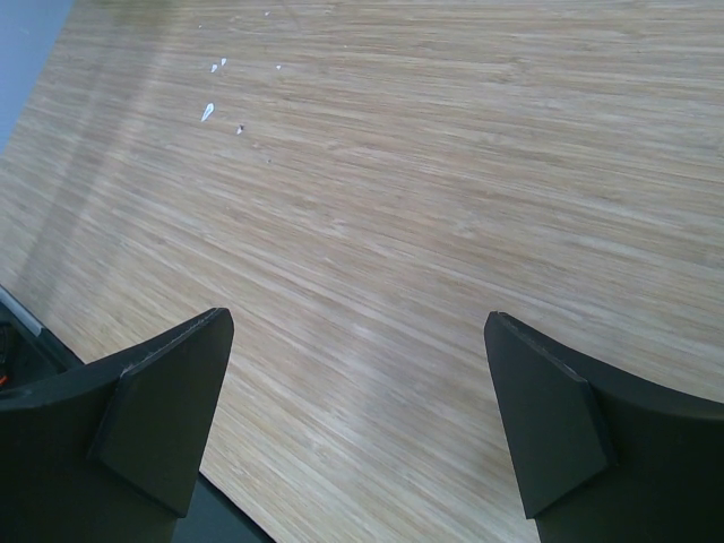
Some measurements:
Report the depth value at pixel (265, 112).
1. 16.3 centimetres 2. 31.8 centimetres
2

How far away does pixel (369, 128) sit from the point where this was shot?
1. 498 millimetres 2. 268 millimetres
2

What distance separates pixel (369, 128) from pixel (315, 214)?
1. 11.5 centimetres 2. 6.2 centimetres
2

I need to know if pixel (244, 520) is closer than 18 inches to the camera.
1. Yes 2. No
1

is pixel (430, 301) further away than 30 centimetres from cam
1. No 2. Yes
1

